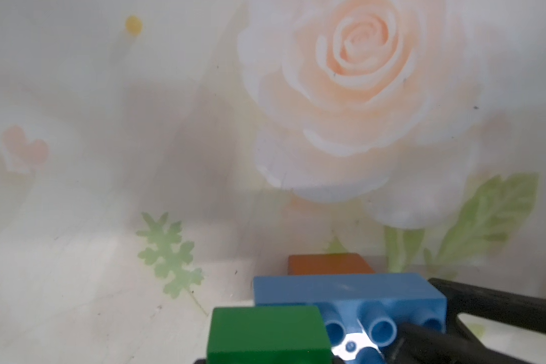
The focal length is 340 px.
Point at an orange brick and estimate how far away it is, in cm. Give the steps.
Position in the image: (346, 262)
Opposite edges: (288, 265), (367, 263)
Apparent span = sqrt((367 - 288)^2 + (265 - 263)^2) = 79 px
True span ≈ 3.4 cm
Distance = focal length * true span / apparent span = 340 * 3.4 / 79 = 14.6 cm
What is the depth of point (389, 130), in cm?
14.4
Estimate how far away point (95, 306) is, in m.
0.142
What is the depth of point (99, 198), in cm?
13.5
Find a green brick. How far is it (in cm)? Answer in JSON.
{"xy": [269, 347], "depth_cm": 8.3}
